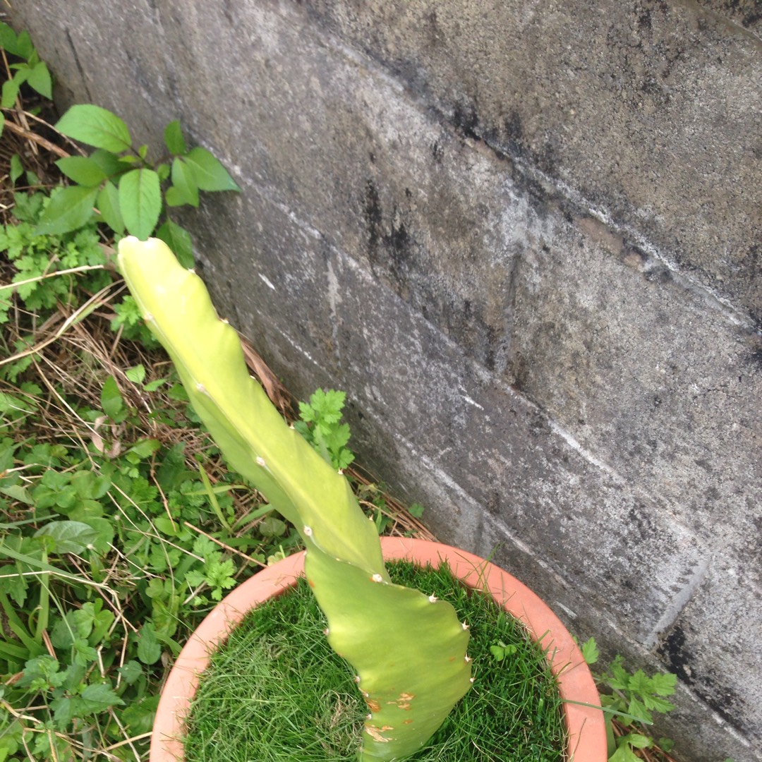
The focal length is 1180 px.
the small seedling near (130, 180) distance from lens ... 116.7 cm.
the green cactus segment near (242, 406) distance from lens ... 70.3 cm.
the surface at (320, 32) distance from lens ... 92.5 cm.
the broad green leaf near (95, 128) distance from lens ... 117.1 cm.
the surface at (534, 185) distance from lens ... 83.0 cm.
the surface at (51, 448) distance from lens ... 123.1 cm.
